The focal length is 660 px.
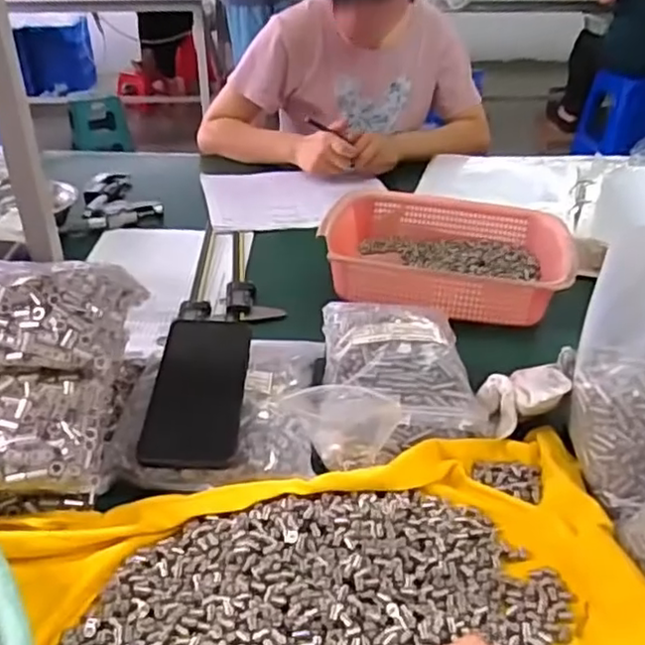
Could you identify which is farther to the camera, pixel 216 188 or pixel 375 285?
pixel 216 188

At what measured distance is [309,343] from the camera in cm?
68.8

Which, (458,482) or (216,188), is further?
(216,188)

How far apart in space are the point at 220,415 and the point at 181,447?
0.042 m

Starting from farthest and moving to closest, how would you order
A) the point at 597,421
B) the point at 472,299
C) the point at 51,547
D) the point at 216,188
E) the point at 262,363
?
the point at 216,188 > the point at 472,299 > the point at 262,363 > the point at 597,421 > the point at 51,547

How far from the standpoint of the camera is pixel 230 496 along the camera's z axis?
50.9cm

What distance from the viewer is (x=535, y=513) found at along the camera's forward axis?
0.516 m

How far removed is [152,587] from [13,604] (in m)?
0.104

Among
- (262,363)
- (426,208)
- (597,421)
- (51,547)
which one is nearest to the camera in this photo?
(51,547)

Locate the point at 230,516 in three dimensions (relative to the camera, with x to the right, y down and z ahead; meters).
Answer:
(-0.069, 0.147, 0.499)

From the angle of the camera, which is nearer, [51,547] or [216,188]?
[51,547]

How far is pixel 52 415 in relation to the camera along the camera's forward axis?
18.53 inches

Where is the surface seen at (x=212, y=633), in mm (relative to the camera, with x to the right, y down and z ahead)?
(-69, 196, 417)

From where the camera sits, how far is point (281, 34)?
112.3 cm

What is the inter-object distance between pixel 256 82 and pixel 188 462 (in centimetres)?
82.4

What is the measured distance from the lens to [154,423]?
1.772 ft

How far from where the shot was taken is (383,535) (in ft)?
1.602

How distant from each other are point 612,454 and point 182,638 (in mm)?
347

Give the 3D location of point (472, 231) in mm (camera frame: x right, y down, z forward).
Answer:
(209, -126, 921)

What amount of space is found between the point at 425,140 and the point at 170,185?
0.458 metres

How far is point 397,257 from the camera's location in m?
0.897

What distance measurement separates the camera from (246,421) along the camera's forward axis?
56.5 cm

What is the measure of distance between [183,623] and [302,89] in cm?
97.8
